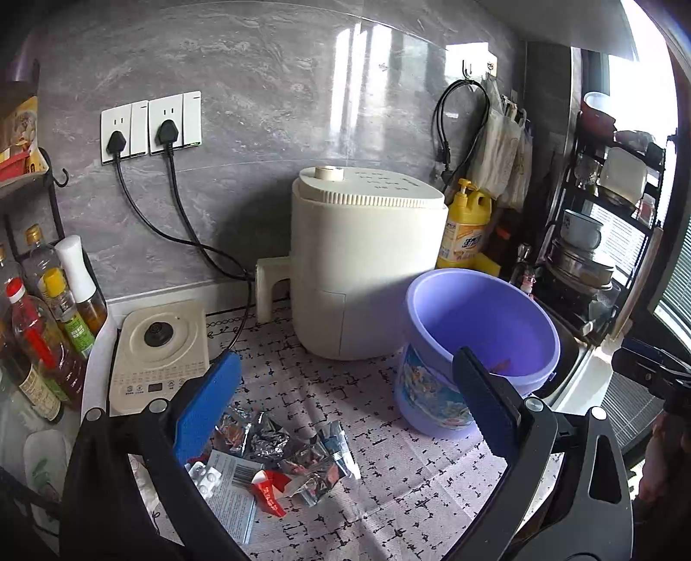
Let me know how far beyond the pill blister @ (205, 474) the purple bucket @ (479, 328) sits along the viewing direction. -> Around 17.0 cm deeper.
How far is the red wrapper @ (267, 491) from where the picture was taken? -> Roughly 19.9 cm from the viewpoint.
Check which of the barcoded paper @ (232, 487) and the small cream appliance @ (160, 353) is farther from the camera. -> The small cream appliance is further.
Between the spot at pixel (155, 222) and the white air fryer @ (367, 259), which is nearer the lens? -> The white air fryer @ (367, 259).
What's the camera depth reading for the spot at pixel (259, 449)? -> It's about 23.9 cm away.
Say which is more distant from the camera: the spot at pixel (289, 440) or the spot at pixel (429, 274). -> The spot at pixel (429, 274) is the more distant one.
